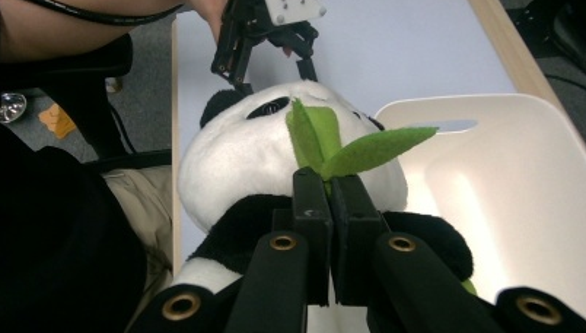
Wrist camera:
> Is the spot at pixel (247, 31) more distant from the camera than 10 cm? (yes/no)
Yes.
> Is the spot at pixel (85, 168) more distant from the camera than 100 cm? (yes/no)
No.
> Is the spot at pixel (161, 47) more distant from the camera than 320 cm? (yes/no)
No.
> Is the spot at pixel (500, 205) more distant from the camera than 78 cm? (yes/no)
No.
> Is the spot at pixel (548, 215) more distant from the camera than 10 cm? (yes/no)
Yes.
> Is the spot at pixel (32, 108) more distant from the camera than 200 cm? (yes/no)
No.
